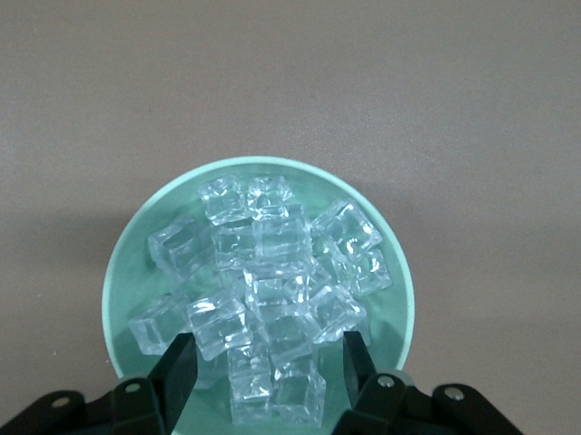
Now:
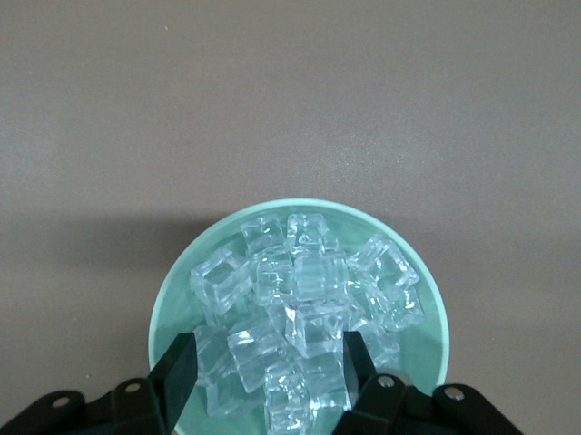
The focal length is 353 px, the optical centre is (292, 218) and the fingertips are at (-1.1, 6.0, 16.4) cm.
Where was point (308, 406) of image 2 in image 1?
[272, 375]
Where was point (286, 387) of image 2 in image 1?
[249, 355]
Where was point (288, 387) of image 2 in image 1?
[251, 355]
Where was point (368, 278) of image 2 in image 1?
[328, 239]
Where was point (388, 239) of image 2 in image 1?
[350, 199]
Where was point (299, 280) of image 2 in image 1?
[259, 244]
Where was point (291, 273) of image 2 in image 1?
[251, 237]
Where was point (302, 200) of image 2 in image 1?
[264, 158]
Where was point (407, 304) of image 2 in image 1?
[372, 267]
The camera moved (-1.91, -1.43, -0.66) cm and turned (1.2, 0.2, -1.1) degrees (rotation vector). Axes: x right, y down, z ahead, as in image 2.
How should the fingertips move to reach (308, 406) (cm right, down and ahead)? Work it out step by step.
Match in image 1: (272, 375)
Lens distortion: small
Corrected for the turn = (272, 375) rotated by (-1.2, -0.2, 1.1) degrees = (267, 384)
Parallax in x = 267 - 308 = -41 px
Pixels from centre = 267 - 292 = -25 px
Depth = (focal length * move right - pixels from centre * move ahead) / parallax = (353 * (-1.91) - (-25) * (-0.66)) / (-41) = (-674.23 - 16.5) / (-41) = -690.73 / (-41) = 16.8 cm
Right of the camera = (x - centre x) * depth / focal length = (308 - 292) * 16.8 / 353 = 0.8 cm
Down from the camera = (y - centre y) * depth / focal length = (406 - 218) * 16.8 / 353 = 8.9 cm
Offset = (right, down, depth) - fingertips = (0.8, 8.9, 16.8) - (-1.1, 6.0, 16.4) = (1.9, 2.9, 0.4) cm
Between the fingers? no
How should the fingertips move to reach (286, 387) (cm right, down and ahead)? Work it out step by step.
Match in image 1: (249, 355)
Lens distortion: small
Corrected for the turn = (249, 355) rotated by (-1.2, -0.2, 1.1) degrees = (245, 363)
Parallax in x = 245 - 286 = -41 px
Pixels from centre = 245 - 292 = -47 px
Depth = (focal length * move right - pixels from centre * move ahead) / parallax = (353 * (-1.91) - (-47) * (-0.66)) / (-41) = (-674.23 - 31.02) / (-41) = -705.25 / (-41) = 17.2 cm
Right of the camera = (x - centre x) * depth / focal length = (286 - 292) * 17.2 / 353 = -0.3 cm
Down from the camera = (y - centre y) * depth / focal length = (387 - 218) * 17.2 / 353 = 8.2 cm
Offset = (right, down, depth) - fingertips = (-0.3, 8.2, 17.2) - (-1.1, 6.0, 16.4) = (0.8, 2.2, 0.8) cm
Between the fingers? no
